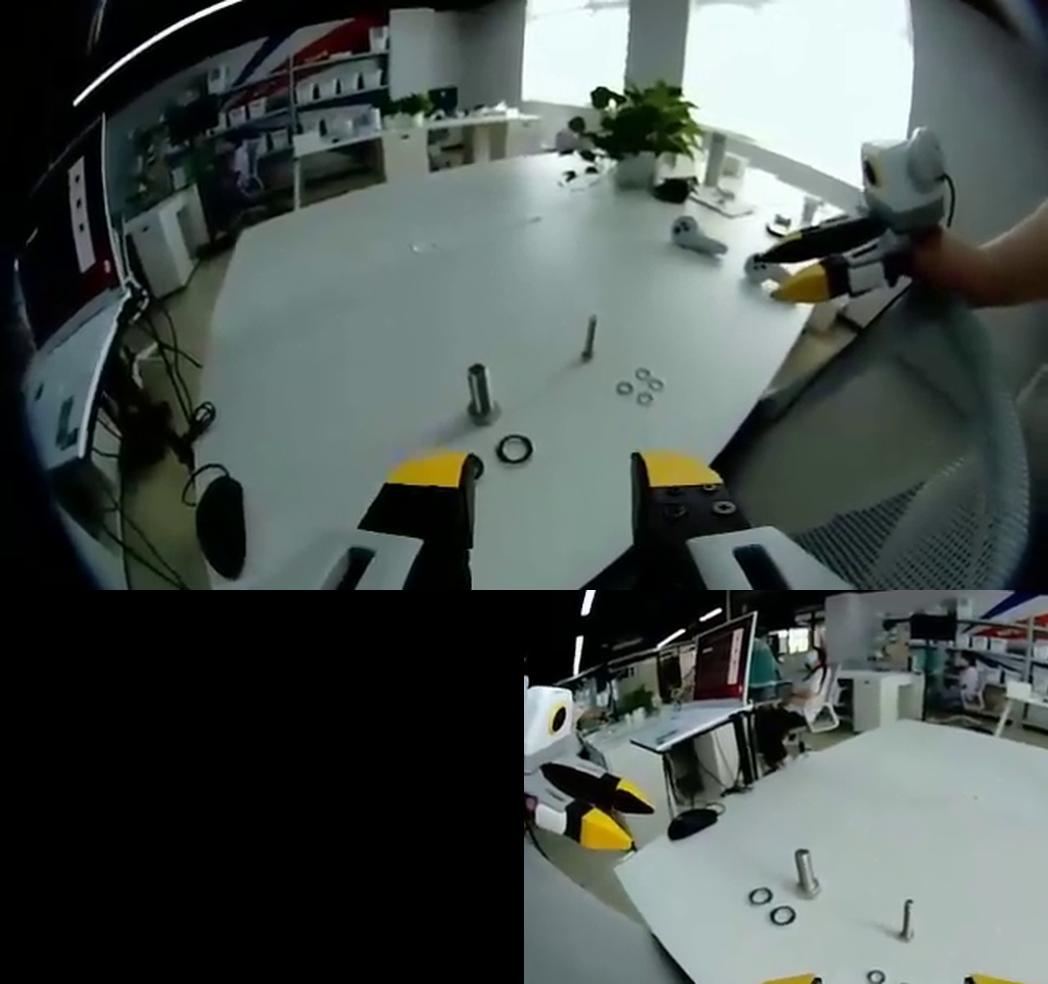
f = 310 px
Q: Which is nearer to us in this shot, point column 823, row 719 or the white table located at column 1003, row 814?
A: the white table located at column 1003, row 814
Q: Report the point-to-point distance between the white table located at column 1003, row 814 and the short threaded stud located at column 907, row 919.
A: around 0.36 metres
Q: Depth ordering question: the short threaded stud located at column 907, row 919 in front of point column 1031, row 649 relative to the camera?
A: yes
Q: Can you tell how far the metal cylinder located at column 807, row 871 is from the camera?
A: around 0.37 metres
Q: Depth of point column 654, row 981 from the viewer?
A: around 0.30 metres
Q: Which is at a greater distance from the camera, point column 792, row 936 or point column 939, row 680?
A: point column 939, row 680
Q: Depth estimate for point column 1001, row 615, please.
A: around 3.69 metres
